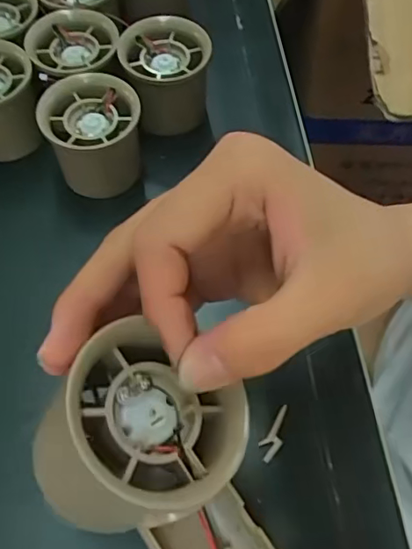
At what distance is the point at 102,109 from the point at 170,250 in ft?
0.614

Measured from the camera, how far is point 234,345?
0.157 metres

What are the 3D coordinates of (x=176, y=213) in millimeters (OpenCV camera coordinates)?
(-9, -18, 159)

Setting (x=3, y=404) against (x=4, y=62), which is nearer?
(x=4, y=62)

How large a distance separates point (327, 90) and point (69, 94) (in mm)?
248

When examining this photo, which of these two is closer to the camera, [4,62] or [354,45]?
[4,62]

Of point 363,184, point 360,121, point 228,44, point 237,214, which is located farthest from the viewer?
point 363,184

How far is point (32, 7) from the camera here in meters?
0.350

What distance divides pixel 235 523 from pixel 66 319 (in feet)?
0.290

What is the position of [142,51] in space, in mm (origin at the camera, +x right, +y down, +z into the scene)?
(-40, -140, 332)

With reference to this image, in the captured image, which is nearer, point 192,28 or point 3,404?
point 192,28

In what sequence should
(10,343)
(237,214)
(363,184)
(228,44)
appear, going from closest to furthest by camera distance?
1. (237,214)
2. (228,44)
3. (10,343)
4. (363,184)

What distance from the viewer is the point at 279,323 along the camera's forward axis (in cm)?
15.7

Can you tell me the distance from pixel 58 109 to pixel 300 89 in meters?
0.234

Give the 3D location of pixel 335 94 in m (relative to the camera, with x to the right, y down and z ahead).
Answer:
(0.114, -0.159, 0.469)

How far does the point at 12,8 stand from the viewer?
0.352 meters

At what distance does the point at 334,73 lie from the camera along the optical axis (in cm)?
44.7

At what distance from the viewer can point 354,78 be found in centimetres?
45.4

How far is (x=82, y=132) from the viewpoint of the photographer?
0.304 meters

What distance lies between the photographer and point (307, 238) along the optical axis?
16.4 cm

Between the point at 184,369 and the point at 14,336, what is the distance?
0.312 meters

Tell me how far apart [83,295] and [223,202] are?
5.3 cm

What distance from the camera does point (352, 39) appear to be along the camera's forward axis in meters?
0.417
